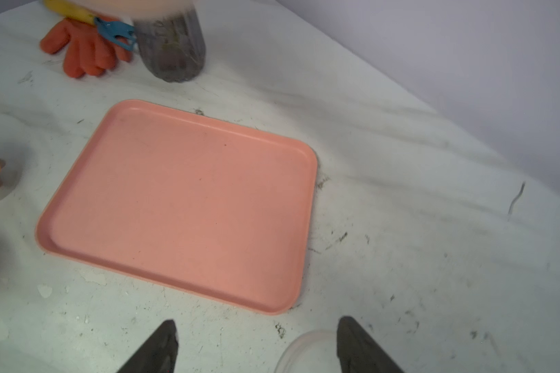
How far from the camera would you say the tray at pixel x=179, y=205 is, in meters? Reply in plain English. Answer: 0.294 m.
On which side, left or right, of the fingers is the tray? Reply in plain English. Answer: Easy: left.
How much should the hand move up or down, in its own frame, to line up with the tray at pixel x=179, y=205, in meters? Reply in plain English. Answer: You'd move 0.050 m down.
